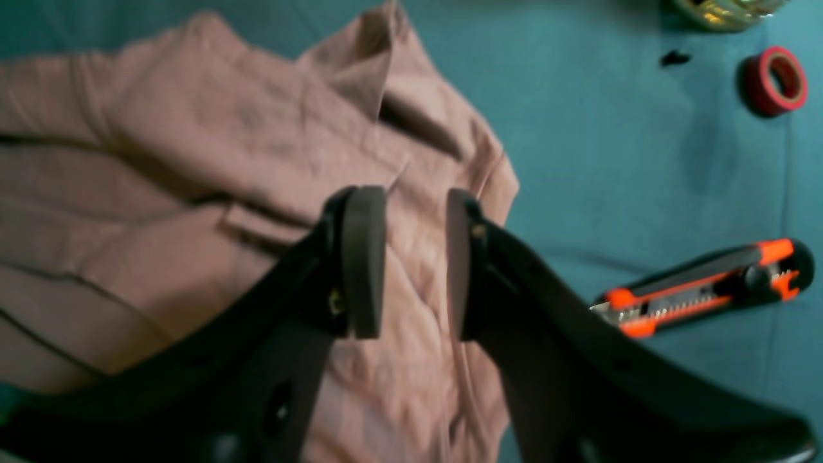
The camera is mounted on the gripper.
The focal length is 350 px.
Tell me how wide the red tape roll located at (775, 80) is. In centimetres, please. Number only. 4.3
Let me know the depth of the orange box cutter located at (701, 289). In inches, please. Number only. 8.9
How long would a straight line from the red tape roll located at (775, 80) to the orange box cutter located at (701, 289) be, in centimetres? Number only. 16.7
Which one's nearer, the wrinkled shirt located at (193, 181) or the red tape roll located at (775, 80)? wrinkled shirt
